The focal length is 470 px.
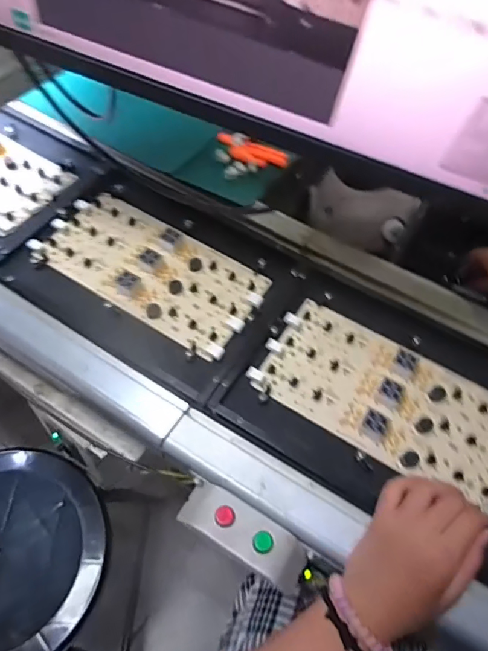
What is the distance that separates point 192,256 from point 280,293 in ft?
0.38

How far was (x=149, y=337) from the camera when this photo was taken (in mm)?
511

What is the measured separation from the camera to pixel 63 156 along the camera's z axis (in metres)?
0.65

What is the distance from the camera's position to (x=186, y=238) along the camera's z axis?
1.885 feet

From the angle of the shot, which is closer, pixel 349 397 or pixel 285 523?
pixel 285 523

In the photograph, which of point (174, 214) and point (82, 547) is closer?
point (174, 214)

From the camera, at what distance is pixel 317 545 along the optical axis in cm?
40.7

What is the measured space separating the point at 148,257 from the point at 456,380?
36.8cm

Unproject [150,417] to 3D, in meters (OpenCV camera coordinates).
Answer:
(-0.094, 0.092, 0.464)

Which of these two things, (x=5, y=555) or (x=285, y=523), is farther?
(x=5, y=555)

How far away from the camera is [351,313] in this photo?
0.54m

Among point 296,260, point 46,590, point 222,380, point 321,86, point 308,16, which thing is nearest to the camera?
point 308,16

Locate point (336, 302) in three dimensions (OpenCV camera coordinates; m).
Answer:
(0.108, -0.026, 0.543)

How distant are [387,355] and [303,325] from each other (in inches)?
3.84

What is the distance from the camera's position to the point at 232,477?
16.99 inches

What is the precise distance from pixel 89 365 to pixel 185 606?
2.638ft

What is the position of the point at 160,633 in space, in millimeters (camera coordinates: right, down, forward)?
(-184, 679, 1025)

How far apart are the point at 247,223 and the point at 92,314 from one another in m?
0.22

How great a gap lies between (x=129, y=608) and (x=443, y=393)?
76.8 cm

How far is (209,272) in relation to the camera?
0.56 m

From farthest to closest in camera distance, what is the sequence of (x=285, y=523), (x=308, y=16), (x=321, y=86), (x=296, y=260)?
(x=296, y=260), (x=285, y=523), (x=321, y=86), (x=308, y=16)

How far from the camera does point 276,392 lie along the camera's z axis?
19.13 inches

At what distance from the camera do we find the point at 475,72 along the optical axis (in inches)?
12.87
